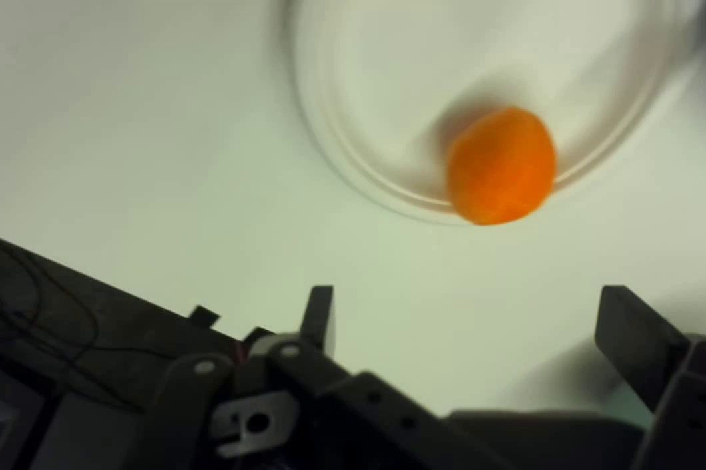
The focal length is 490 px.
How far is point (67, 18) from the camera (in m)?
0.21
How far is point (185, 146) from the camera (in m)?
0.25
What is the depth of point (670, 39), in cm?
21.8
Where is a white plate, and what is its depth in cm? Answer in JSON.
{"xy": [394, 80], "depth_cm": 23.0}
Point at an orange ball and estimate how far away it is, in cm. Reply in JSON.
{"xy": [501, 167], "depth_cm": 22.1}
